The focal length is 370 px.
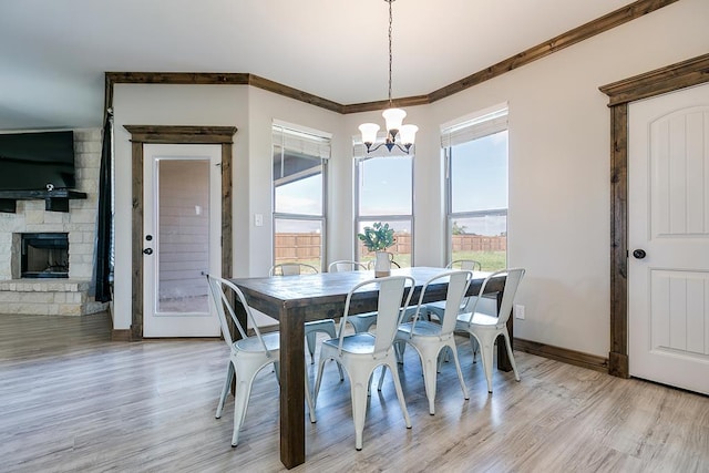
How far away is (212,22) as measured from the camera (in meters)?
2.76

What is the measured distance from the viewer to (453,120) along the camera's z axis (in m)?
3.83

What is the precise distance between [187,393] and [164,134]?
8.10 ft

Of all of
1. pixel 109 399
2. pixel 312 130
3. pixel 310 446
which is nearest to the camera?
pixel 310 446

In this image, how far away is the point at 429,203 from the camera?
161 inches

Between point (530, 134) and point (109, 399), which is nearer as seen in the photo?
point (109, 399)

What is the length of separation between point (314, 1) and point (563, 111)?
2101 mm

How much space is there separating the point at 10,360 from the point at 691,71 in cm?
542

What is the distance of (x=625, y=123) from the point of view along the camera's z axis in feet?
8.52

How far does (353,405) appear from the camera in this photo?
1.79 m

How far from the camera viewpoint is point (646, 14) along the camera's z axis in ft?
8.16

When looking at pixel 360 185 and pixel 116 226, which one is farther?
pixel 360 185

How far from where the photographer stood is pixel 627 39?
8.52 ft

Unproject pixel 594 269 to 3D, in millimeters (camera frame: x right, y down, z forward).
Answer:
(1827, 253, 2789)

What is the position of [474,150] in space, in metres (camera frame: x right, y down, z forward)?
(1.25, -0.90, 3.81)

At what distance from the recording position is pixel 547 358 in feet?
9.91

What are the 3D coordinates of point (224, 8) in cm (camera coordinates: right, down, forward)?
(-92, -161, 258)

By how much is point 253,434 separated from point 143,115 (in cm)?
318

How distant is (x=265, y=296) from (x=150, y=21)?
2377mm

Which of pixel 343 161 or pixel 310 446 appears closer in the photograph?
pixel 310 446

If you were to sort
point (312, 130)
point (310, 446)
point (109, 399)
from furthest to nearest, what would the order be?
1. point (312, 130)
2. point (109, 399)
3. point (310, 446)

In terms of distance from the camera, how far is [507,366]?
2.75 meters

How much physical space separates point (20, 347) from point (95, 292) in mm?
1319
